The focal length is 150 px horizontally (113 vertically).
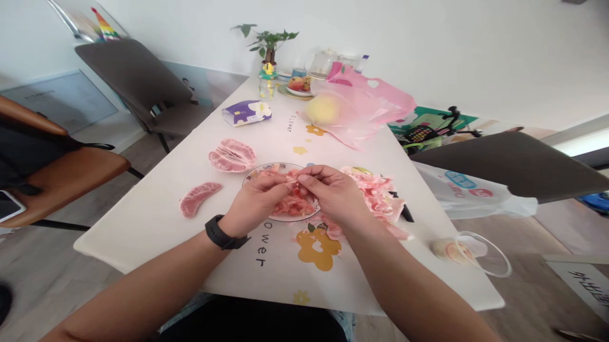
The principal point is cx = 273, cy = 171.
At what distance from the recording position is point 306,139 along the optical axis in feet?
1.835

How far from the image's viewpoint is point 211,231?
207 millimetres

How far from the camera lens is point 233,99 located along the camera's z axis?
2.340 feet

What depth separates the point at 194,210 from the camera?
1.041 ft

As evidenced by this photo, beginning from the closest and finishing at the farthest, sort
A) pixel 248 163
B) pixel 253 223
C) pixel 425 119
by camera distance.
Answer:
pixel 253 223 < pixel 248 163 < pixel 425 119

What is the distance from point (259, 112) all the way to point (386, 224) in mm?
605

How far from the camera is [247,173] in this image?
0.389 meters

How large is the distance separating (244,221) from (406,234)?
339 millimetres

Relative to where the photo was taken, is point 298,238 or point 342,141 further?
point 342,141

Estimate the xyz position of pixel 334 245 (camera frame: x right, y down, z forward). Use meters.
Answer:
(0.128, 0.207, 0.310)

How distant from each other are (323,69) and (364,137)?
733 mm

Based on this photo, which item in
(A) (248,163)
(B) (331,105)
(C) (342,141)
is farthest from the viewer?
(C) (342,141)

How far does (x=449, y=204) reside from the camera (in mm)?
566

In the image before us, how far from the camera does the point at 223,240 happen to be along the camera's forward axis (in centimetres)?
20.0

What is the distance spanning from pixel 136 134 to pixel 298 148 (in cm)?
168.3

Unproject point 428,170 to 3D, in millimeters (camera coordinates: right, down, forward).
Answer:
(730, -5, 698)

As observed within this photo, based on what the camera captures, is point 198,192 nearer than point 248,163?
Yes

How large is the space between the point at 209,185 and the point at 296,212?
0.718 feet

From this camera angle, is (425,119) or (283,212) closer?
(283,212)

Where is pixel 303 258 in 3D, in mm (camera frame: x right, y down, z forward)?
(59, 227, 289)

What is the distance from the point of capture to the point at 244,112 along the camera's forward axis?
538 mm

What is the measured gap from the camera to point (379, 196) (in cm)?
34.0

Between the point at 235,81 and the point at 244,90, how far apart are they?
1.253 feet
